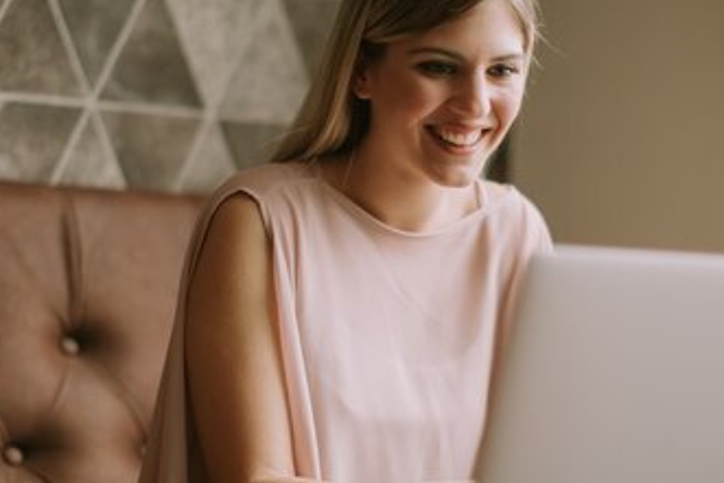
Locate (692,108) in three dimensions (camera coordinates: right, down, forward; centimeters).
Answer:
(47, -19, 238)

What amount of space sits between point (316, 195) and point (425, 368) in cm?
21

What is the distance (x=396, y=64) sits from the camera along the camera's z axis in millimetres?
1737

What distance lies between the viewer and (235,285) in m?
1.65

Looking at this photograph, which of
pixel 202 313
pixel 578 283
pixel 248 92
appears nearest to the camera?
pixel 578 283

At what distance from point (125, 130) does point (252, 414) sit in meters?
0.77

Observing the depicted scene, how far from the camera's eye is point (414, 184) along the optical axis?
1.79 metres

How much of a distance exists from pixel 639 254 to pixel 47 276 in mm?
1064

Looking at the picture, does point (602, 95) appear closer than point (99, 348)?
No

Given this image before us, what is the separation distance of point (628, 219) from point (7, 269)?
0.98 metres

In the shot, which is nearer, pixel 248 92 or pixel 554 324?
pixel 554 324

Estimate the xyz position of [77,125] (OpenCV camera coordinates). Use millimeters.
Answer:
(-370, -151, 2189)

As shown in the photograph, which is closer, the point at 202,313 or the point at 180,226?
the point at 202,313

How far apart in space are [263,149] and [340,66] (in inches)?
23.6

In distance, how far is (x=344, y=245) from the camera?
1748mm

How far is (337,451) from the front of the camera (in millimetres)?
1668

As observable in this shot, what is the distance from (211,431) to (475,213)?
435 millimetres

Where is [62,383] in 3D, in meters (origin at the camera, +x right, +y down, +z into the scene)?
(-0.34, 0.16, 1.90)

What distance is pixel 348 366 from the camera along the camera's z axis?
1688 millimetres

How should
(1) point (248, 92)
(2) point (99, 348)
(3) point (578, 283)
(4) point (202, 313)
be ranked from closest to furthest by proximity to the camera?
1. (3) point (578, 283)
2. (4) point (202, 313)
3. (2) point (99, 348)
4. (1) point (248, 92)

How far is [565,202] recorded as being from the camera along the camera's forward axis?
257cm

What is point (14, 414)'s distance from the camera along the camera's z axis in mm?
1872

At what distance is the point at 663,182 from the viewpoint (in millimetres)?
2411
